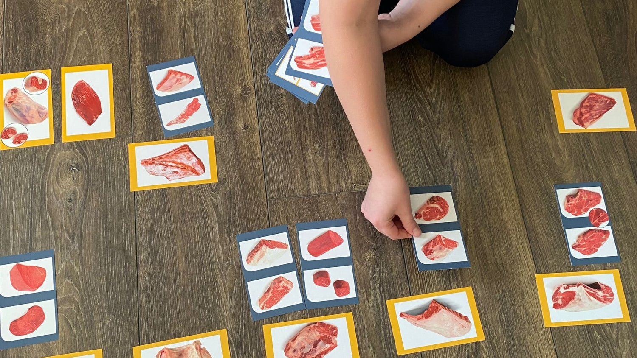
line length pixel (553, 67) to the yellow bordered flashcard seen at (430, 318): 0.456 m
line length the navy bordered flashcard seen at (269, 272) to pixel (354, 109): 0.256 m
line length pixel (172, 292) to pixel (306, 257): 0.189 m
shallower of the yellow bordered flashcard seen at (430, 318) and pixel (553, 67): the yellow bordered flashcard seen at (430, 318)
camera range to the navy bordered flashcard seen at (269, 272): 1.087 m
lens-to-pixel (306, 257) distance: 1.100 m
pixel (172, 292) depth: 1.077 m
